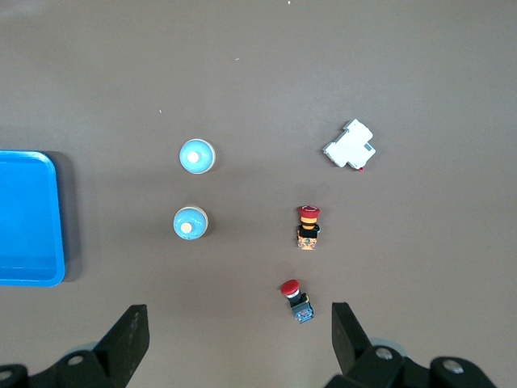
Is the light blue dome-shaped bell near 198,153 to the gripper's left or to its right?
left
Up-down offset from the TCP line to the light blue dome-shaped bell near 198,153, per the wrist camera, in millimeters?
88mm up
What's the remaining forward stroke to the light blue dome-shaped bell near 198,153, in millimeters?
388mm
